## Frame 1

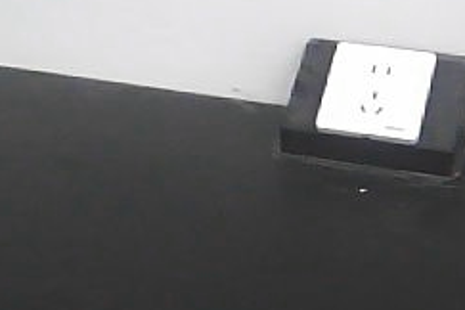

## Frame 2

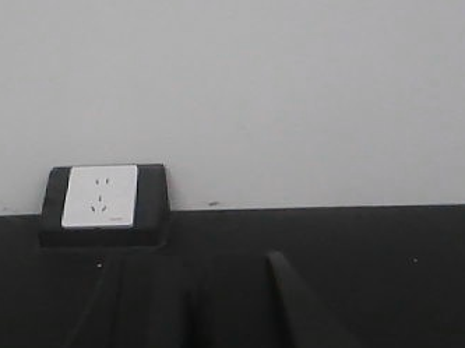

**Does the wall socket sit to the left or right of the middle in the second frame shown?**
left

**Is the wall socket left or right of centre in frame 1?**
right

